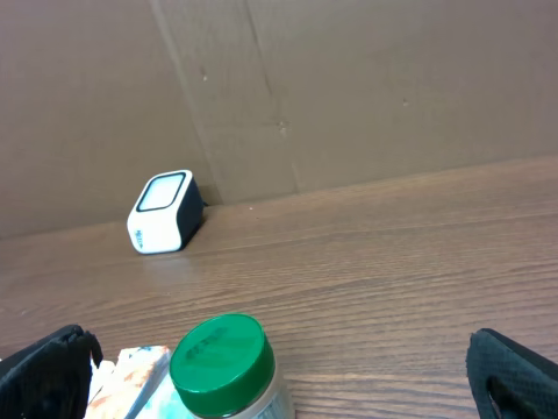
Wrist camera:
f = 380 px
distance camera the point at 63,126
72.4cm.

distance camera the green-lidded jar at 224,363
23.7cm.

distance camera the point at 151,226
57.6cm.

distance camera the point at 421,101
54.8cm.

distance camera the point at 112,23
60.4cm.

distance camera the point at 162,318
44.3cm.

